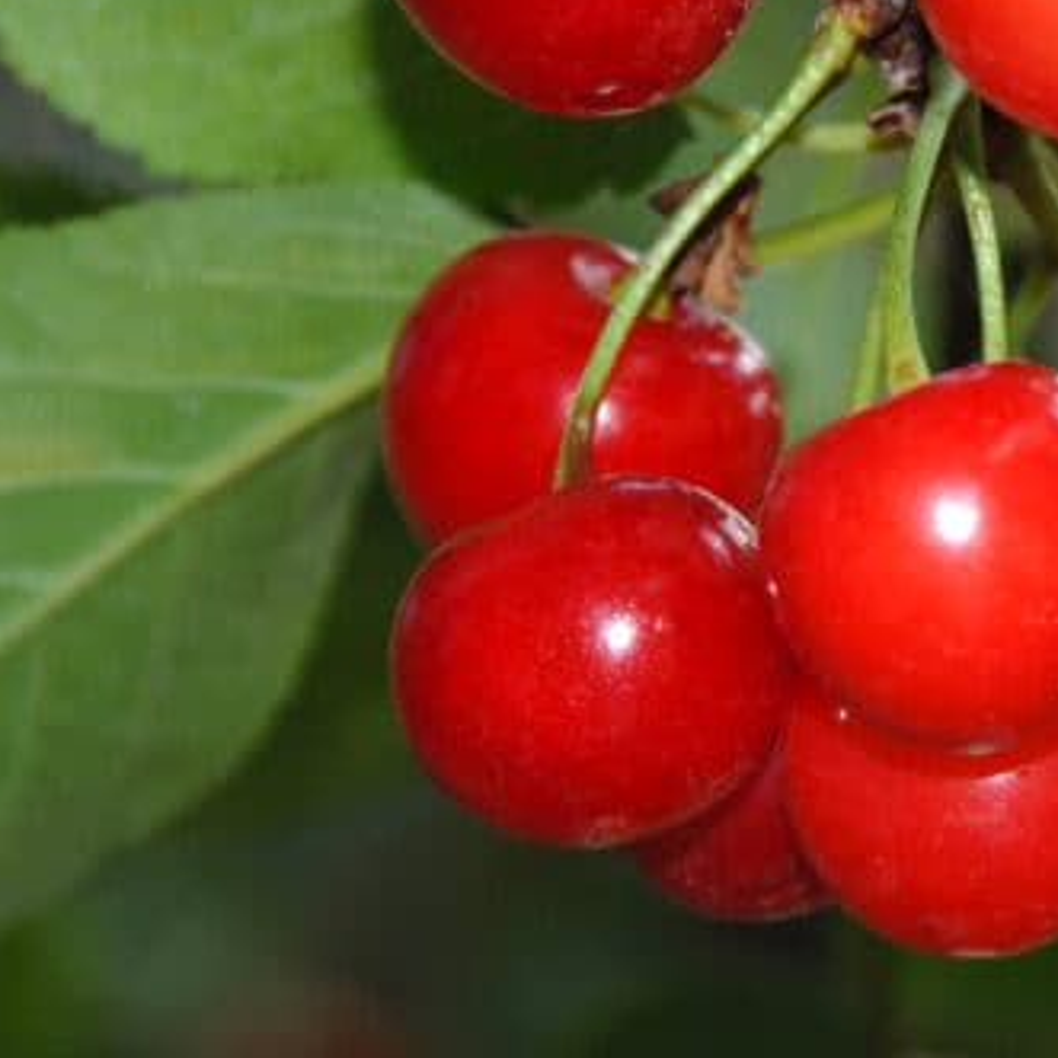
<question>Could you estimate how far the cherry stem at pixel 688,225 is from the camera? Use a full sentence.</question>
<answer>The cherry stem at pixel 688,225 lies at roughly 9.1 inches from the camera.</answer>
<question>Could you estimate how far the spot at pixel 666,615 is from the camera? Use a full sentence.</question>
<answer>The spot at pixel 666,615 lies at roughly 8.6 inches from the camera.</answer>
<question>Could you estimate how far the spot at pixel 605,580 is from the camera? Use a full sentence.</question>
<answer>The spot at pixel 605,580 lies at roughly 8.6 inches from the camera.</answer>
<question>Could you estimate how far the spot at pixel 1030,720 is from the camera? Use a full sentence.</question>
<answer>The spot at pixel 1030,720 lies at roughly 8.5 inches from the camera.</answer>
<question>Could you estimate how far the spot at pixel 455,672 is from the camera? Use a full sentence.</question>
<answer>The spot at pixel 455,672 lies at roughly 8.7 inches from the camera.</answer>
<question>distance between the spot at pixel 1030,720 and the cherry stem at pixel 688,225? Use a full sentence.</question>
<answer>From the spot at pixel 1030,720 to the cherry stem at pixel 688,225 it is 1.3 inches.</answer>
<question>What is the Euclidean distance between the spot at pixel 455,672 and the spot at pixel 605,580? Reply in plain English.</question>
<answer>Straight-line distance, the spot at pixel 455,672 to the spot at pixel 605,580: 0.3 inches.</answer>
